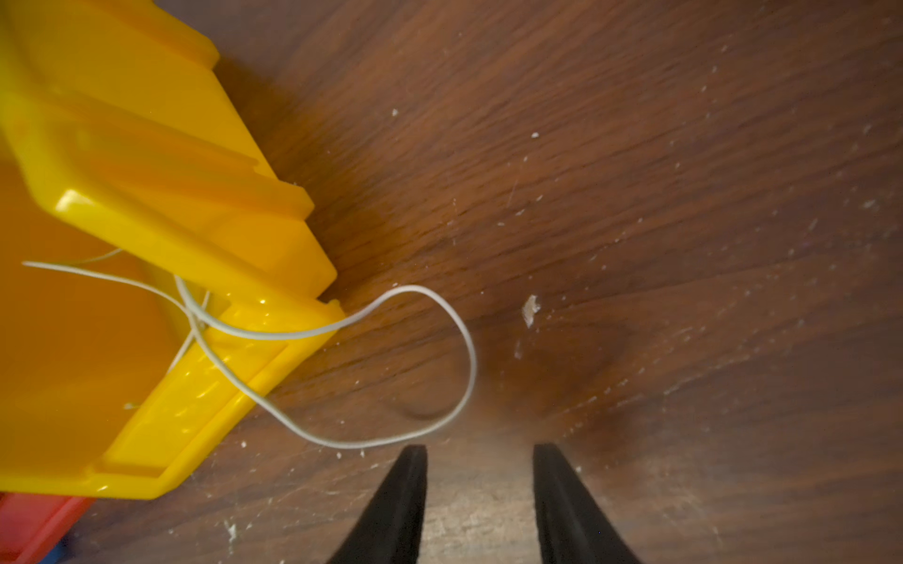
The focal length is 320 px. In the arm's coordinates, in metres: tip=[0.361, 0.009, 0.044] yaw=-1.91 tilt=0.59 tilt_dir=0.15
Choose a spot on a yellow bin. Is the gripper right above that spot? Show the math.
Yellow bin: at (133, 163)
Spot straight below the gripper: (488, 429)
Error right in the picture ~ -0.073 m
Error up in the picture ~ 0.076 m
Picture right, in the arm's axes = (cos(yaw), sin(yaw)) = (cos(-1.91), sin(-1.91)) = (-0.333, -0.943)
Picture up, in the arm's axes = (-sin(yaw), cos(yaw)) = (0.943, -0.333)
Move = error right * picture right + error up * picture up = -0.073 * (-0.333, -0.943) + 0.076 * (0.943, -0.333) = (0.096, 0.044) m
New position = tip + move = (0.361, 0.009) + (0.096, 0.044) = (0.457, 0.053) m
Distance to move = sqrt(0.096**2 + 0.044**2) = 0.106 m
Lined up (within 0.02 m)? 0.106 >= 0.02, so no
